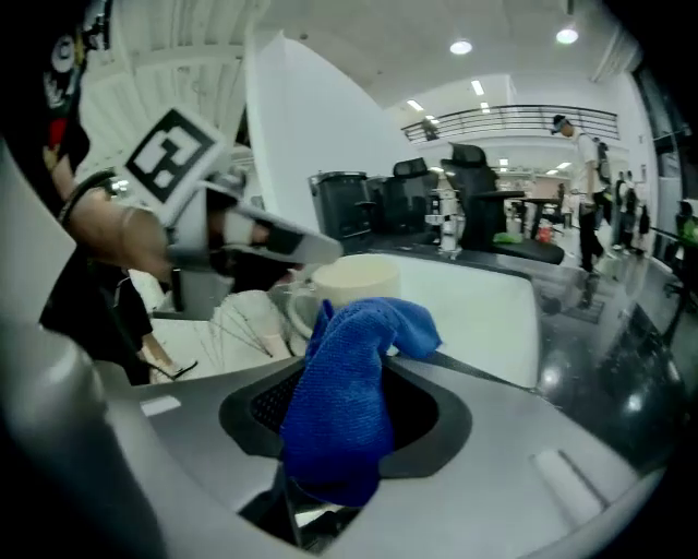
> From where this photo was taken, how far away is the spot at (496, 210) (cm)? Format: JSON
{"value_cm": 62.0}
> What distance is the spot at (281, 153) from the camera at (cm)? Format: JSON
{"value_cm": 79.8}
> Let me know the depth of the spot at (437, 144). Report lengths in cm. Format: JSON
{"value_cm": 406.1}
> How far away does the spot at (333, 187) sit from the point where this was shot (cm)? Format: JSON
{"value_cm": 125.4}
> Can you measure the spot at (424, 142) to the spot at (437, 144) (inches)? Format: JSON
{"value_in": 18.0}
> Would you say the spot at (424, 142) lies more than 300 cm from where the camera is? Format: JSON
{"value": true}
